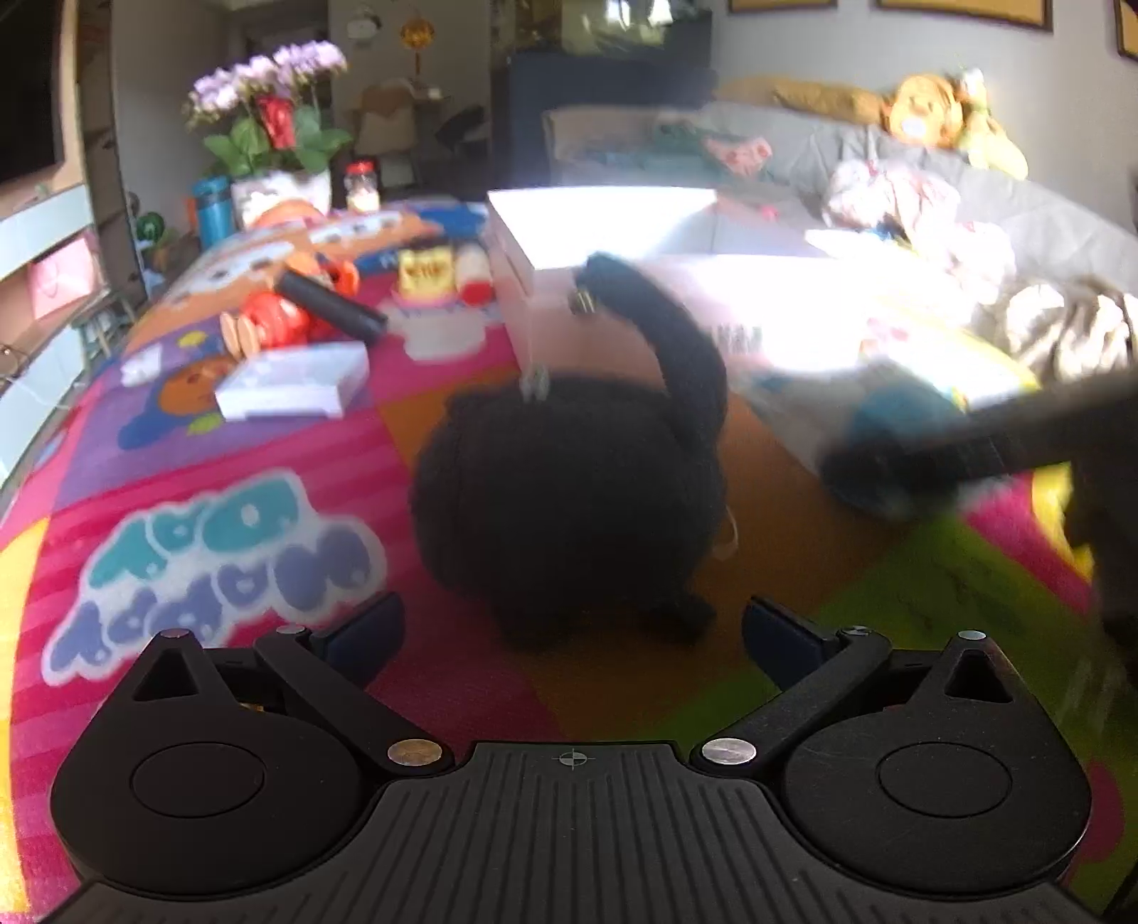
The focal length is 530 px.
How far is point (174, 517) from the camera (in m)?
0.18
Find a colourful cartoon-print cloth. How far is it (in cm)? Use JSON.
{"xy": [156, 514], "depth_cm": 18.3}
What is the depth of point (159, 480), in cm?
20.1
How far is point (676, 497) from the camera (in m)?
0.12
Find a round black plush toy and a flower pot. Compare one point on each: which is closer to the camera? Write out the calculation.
Round black plush toy: at (562, 498), depth ≈ 12.3 cm
Flower pot: at (254, 194), depth ≈ 89.6 cm
Compare the depths: 12.3 < 89.6
Closer: round black plush toy
